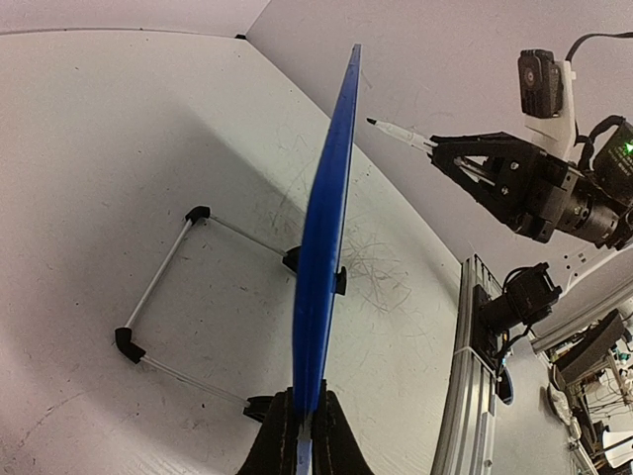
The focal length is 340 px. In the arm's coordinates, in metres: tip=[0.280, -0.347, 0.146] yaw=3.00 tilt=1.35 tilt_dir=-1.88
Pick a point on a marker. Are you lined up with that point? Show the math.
Marker: pixel (420, 142)
Where the gripper would land if it went straight down: (171, 449)
Error right in the picture ≈ 0.072 m
Error up in the picture ≈ 0.189 m
Picture right, in the arm's axes = (cos(yaw), sin(yaw)) = (cos(3.00), sin(3.00)) = (-0.990, 0.141)
Picture up, in the arm's axes = (-sin(yaw), cos(yaw)) = (-0.141, -0.990)
Move = error right * picture right + error up * picture up = 0.072 * (-0.990, 0.141) + 0.189 * (-0.141, -0.990) = (-0.098, -0.177) m
Goal = tip + move = (0.280, -0.347) + (-0.098, -0.177) = (0.182, -0.524) m
Length of the move = sqrt((-0.098)^2 + (-0.177)^2) = 0.202 m
Lined up (within 0.02 m)? 0.202 >= 0.02, so no
